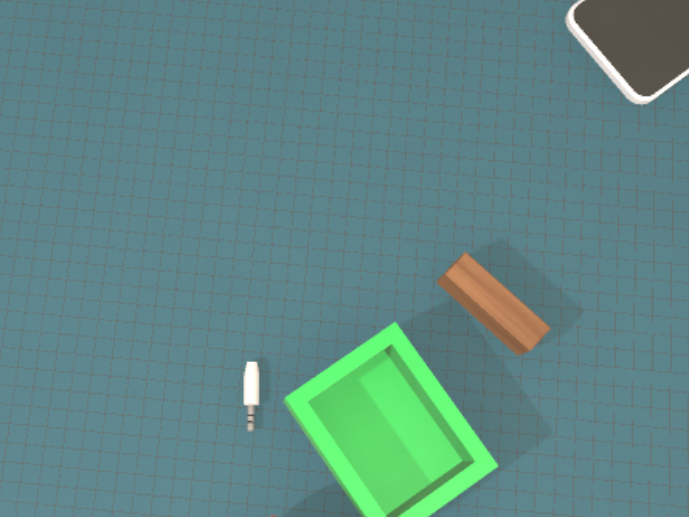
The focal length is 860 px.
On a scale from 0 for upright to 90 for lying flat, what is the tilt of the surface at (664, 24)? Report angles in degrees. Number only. 90
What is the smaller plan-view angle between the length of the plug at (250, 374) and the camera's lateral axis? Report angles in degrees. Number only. 90
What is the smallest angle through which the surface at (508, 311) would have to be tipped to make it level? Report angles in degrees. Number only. 0
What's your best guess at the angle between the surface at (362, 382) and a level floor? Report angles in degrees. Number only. 0
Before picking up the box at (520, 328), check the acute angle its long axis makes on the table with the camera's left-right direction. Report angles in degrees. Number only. 42
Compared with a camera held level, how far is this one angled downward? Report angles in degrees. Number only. 76
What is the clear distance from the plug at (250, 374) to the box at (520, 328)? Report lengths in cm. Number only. 10.9
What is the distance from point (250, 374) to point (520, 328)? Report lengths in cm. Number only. 14.4
